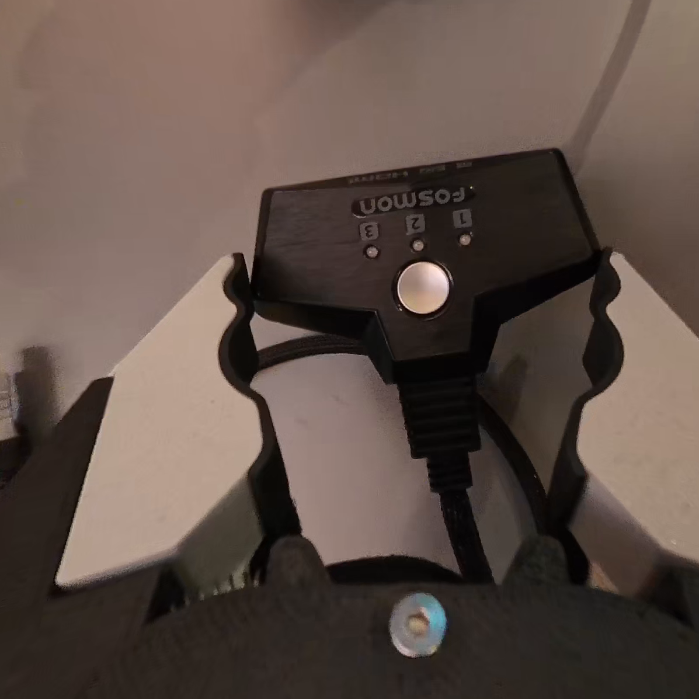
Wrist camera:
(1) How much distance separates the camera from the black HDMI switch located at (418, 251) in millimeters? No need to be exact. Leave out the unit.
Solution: 127
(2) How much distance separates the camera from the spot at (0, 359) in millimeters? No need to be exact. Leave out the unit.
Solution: 222
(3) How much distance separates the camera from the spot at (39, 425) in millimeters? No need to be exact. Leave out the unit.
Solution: 219
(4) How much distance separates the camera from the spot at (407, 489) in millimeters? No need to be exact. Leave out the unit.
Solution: 183
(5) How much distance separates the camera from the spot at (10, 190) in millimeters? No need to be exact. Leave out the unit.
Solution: 219
